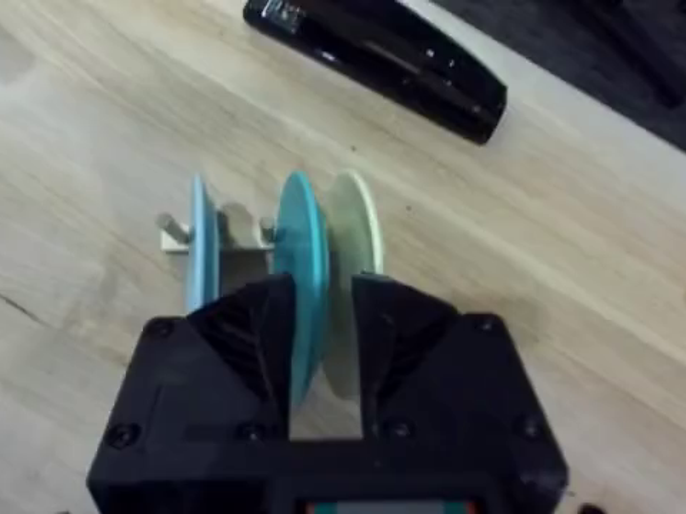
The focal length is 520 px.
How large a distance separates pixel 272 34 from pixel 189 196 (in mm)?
123

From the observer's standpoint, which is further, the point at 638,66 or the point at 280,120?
the point at 638,66

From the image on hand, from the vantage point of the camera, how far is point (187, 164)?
1.087 feet

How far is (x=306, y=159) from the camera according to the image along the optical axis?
34.2cm

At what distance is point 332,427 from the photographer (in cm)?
32.1

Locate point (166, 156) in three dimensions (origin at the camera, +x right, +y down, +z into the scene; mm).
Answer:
(-113, -65, 330)

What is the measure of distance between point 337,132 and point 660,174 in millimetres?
228

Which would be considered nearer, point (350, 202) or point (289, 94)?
point (350, 202)

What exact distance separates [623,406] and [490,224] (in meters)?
0.144

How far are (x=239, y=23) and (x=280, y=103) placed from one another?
0.063 meters

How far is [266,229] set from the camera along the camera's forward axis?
311 mm

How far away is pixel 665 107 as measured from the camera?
4.534 ft

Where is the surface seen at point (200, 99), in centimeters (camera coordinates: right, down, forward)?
(-9.3, -10.4, 33.8)

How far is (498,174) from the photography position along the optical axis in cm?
35.8

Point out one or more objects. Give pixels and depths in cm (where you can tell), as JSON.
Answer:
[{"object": "light-blue plate", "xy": [202, 257], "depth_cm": 21.1}, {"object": "turquoise plate", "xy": [297, 264]}, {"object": "cream plate", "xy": [358, 243], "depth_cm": 23.4}]

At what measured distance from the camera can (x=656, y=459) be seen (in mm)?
344

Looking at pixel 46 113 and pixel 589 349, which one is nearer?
pixel 46 113

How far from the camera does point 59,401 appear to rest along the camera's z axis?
0.302 meters
